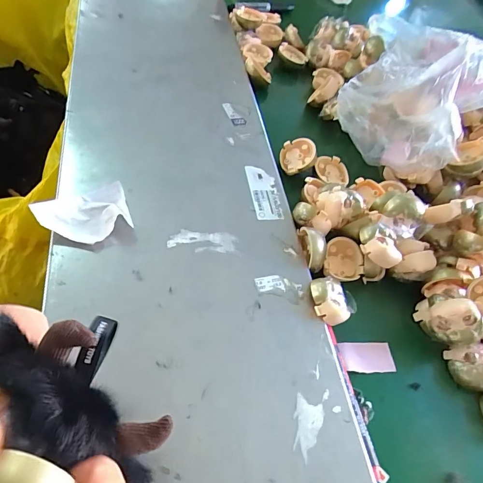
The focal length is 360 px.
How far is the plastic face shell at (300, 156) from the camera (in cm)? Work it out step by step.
Edges: (297, 138), (297, 173)
Actual span ≈ 4.5 cm
Span in the image = 173 − 138 = 35 px
Distance = focal length × actual span / span in the image = 360 × 4.5 / 35 = 46.3 cm
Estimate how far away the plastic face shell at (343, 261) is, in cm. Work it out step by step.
Edges: (343, 236), (343, 281)
Actual span ≈ 4.9 cm
Span in the image = 281 − 236 = 45 px
Distance = focal length × actual span / span in the image = 360 × 4.9 / 45 = 39.2 cm
